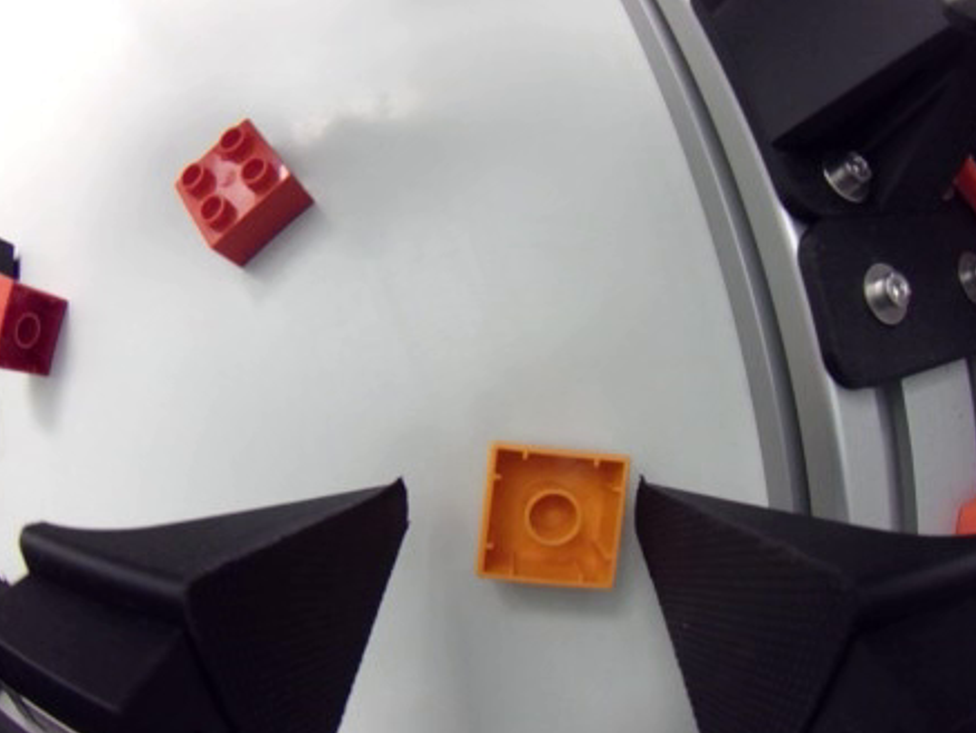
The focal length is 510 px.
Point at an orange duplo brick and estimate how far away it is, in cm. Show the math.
Position in the image: (552, 512)
Endpoints: (483, 508), (620, 524)
Size in pixels = sqrt((620 - 483)^2 + (524 - 508)^2) = 138 px
Actual size ≈ 3.2 cm
Depth = focal length * actual size / size in pixels = 510 * 3.2 / 138 = 11.8 cm
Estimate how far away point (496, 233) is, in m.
0.142
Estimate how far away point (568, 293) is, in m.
0.140
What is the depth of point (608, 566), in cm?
10.9
